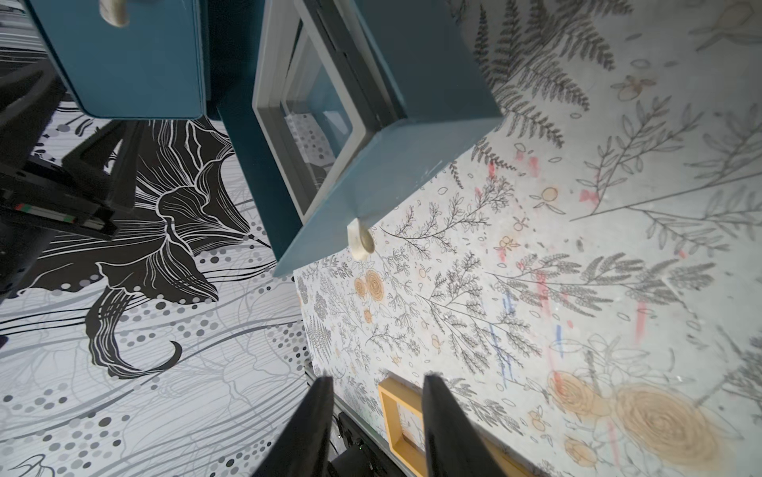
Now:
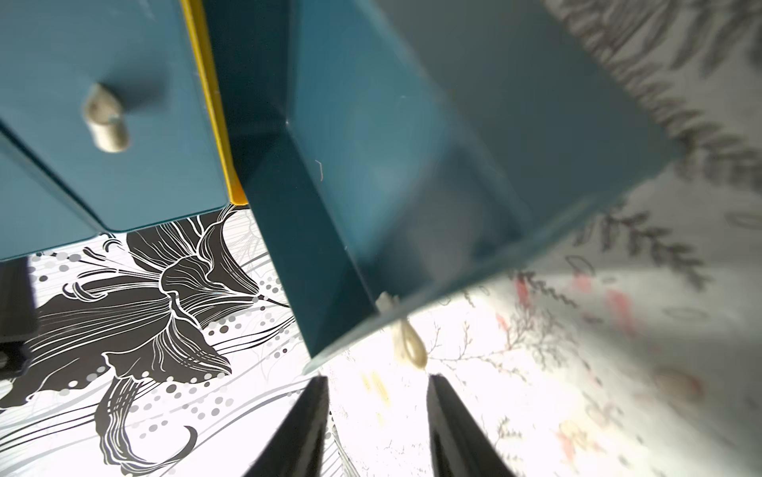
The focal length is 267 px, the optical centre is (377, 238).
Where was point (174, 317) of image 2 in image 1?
[168, 241]
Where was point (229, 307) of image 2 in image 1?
[221, 241]
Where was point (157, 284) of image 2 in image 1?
[154, 207]
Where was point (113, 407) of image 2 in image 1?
[104, 314]
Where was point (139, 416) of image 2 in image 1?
[128, 326]
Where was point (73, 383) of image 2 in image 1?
[65, 285]
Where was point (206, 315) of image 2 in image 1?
[199, 244]
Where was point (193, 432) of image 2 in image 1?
[178, 348]
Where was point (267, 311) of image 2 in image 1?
[256, 250]
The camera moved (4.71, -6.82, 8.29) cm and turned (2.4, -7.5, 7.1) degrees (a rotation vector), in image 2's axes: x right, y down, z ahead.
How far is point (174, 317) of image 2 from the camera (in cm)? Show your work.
Same point in image 1: (168, 241)
Lens distortion: small
With the camera's turn undone = (168, 241) rotated by (-2.4, 7.5, -7.1) degrees = (221, 273)
Parallax in x = 221 - 174 = 47 px
Pixels from centre = 221 - 377 = -156 px
Depth = (focal length · move right - pixels from centre · move ahead) / parallax = (267 · 4.71 - (-156) · 8.29) / 47 = (1257.57 - (-1293.24)) / 47 = 2550.81 / 47 = 54.3 cm
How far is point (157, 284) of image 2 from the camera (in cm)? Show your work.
Same point in image 1: (154, 207)
Lens distortion: small
With the camera's turn undone = (154, 207) rotated by (-2.4, 7.5, -7.1) degrees = (207, 244)
Parallax in x = 207 - 157 = 50 px
Pixels from centre = 207 - 377 = -170 px
Depth = (focal length · move right - pixels from centre · move ahead) / parallax = (267 · 4.71 - (-170) · 8.29) / 50 = (1257.57 - (-1409.3)) / 50 = 2666.87 / 50 = 53.3 cm
